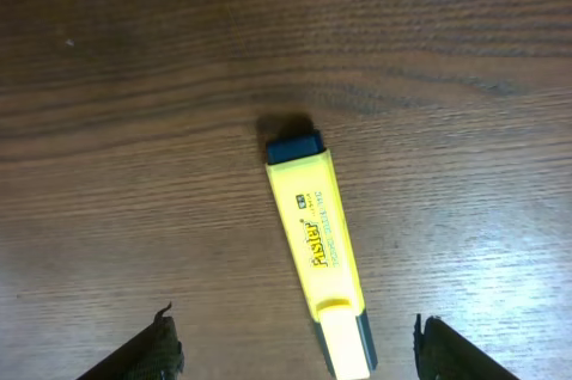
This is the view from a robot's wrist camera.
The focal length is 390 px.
How far should the hand move laterally to line up with the highlighter @ x=318, y=237?
-> 0.7 cm right
If the hand keeps moving straight where it points, how far until the fingertips are level with the highlighter @ x=318, y=237?
Options: 4.2 cm | 6.4 cm
-> 6.4 cm
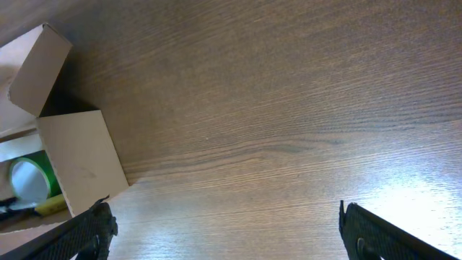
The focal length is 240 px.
How far should the hand move laterally to line up with the green roll?
Options: 31.9 cm left | 31.9 cm right
-> 31.9 cm left
If the hand keeps moving straight where it points, how far until the fingertips are level with the box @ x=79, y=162?
Options: 41.0 cm | 8.8 cm | 19.0 cm | 4.1 cm
-> 19.0 cm
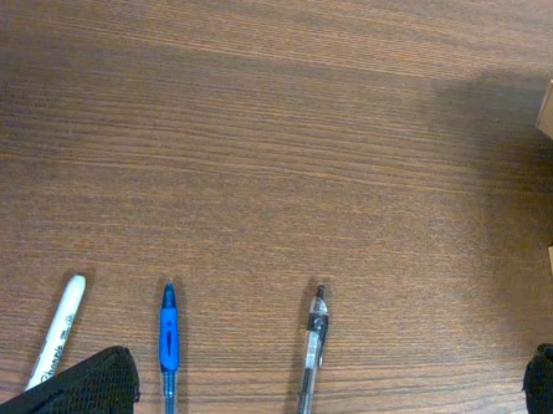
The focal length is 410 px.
How far should the hand move laterally to line up with the dark pen @ x=311, y=354?
-> 1.8 cm left
If the hand keeps moving straight where it points, how far until the fingertips are level with the blue pen @ x=168, y=342?
Options: 38.3 cm | 65.4 cm | 13.1 cm | 22.4 cm
-> 13.1 cm
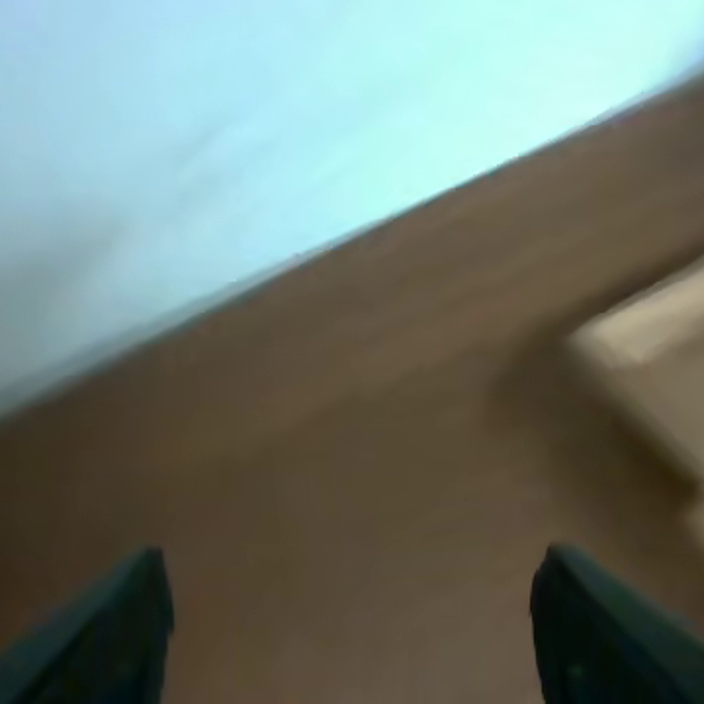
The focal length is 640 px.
How far should the hand move laterally to line up with the box @ x=656, y=333?
Options: 21.2 cm right | 21.2 cm left
-> 21.2 cm right
If the hand keeps moving straight where it points, how far until the fingertips are level with the box @ x=656, y=333?
Options: 34.9 cm | 74.7 cm
-> 34.9 cm
